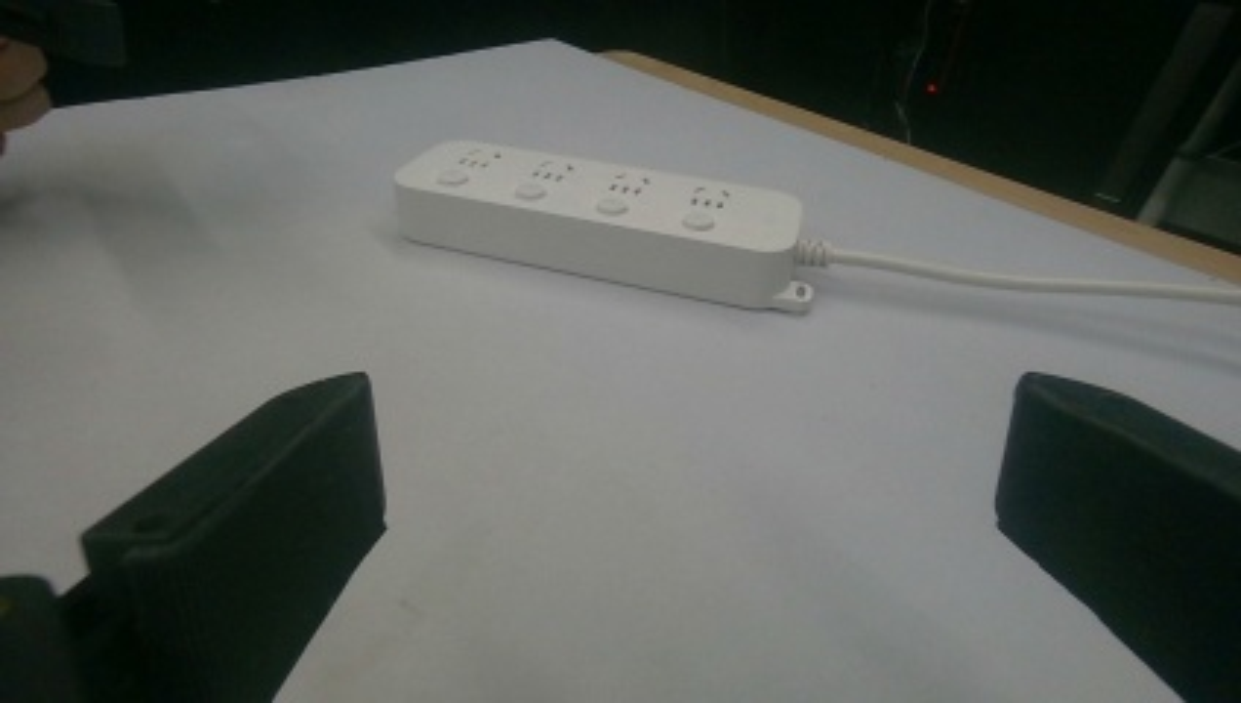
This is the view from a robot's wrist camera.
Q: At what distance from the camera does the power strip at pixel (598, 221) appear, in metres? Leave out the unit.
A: 0.293
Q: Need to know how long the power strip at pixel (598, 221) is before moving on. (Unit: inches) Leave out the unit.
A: 7.6
